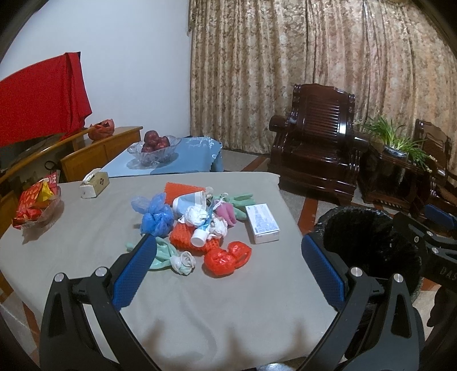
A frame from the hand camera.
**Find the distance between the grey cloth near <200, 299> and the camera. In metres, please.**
Approximately 0.250 m.

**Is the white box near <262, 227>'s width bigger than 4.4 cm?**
Yes.

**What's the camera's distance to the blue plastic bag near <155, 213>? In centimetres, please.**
Approximately 35.6 cm.

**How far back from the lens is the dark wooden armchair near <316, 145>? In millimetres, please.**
Approximately 1561 mm.

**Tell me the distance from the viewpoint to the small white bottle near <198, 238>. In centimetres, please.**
Approximately 30.5 cm.

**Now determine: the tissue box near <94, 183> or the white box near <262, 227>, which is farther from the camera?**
The tissue box.

